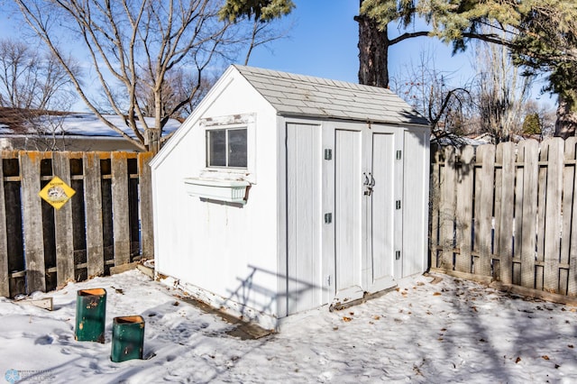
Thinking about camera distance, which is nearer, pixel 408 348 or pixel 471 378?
pixel 471 378

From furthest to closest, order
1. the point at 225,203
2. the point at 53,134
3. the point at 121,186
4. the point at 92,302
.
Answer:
the point at 53,134
the point at 121,186
the point at 225,203
the point at 92,302

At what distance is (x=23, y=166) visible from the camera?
5633 millimetres

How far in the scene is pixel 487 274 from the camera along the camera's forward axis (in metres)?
6.06

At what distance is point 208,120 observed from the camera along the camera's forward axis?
5.49m

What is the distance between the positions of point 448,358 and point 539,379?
2.45 ft

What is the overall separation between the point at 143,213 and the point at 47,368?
11.6 feet

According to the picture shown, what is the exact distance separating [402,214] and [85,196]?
468cm

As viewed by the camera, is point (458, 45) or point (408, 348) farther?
point (458, 45)

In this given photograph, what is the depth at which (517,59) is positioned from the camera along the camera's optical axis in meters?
7.84

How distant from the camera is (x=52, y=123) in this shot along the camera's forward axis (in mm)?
13727

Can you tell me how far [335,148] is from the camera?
16.9ft

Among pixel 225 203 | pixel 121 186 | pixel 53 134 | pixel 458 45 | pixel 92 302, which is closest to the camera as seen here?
pixel 92 302

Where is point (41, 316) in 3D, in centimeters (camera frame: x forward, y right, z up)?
(484, -285, -144)

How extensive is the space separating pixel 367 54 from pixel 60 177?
6074 mm

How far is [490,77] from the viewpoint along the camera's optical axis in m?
14.6

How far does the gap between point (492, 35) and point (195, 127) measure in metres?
5.73

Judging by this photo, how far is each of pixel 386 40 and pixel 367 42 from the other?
1.45ft

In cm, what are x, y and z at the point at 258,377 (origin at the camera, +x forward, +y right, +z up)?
(368, -26, -162)

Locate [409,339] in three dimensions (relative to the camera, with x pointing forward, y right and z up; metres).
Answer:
(4.45, 1.28, -1.56)

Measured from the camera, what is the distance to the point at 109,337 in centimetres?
442

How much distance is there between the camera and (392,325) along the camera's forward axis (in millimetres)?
4852
